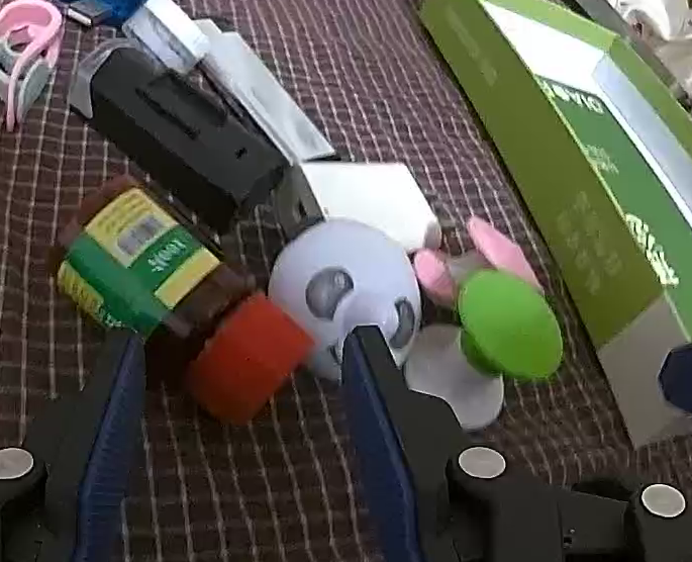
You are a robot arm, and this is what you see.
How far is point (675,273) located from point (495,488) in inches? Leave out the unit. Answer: 8.9
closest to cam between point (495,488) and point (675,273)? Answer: point (495,488)
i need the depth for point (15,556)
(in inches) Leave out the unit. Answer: 2.5
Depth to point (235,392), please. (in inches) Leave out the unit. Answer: 4.8
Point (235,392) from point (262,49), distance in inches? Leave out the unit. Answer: 6.2
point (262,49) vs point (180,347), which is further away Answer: point (262,49)
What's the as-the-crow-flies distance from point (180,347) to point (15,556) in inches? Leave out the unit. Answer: 2.4
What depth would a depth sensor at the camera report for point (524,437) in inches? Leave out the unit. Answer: 6.6
